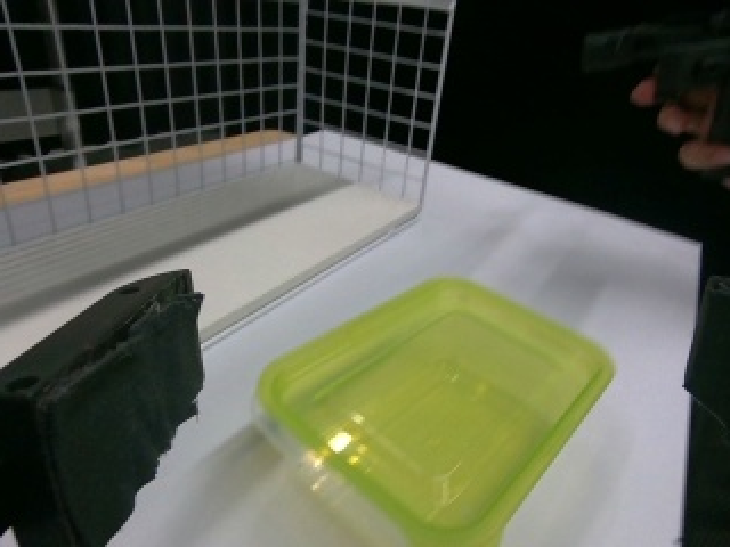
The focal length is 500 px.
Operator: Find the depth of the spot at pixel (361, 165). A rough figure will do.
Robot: Around 56 centimetres
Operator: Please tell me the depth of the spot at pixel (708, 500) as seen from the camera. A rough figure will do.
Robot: Around 25 centimetres
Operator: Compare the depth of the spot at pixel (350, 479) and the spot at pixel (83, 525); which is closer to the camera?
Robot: The spot at pixel (83, 525)
